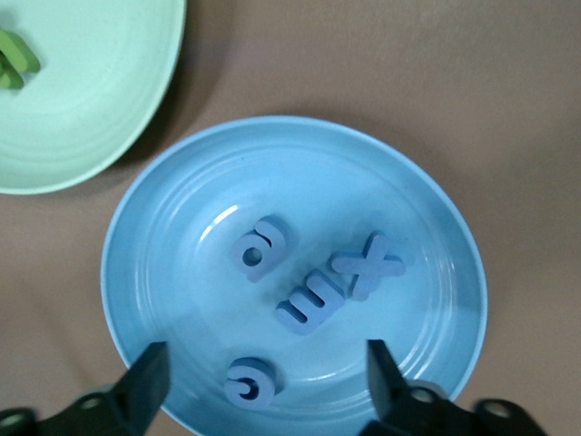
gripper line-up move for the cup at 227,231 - Not found.
lateral correction for the blue plate at 436,219 - Right.
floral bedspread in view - No.
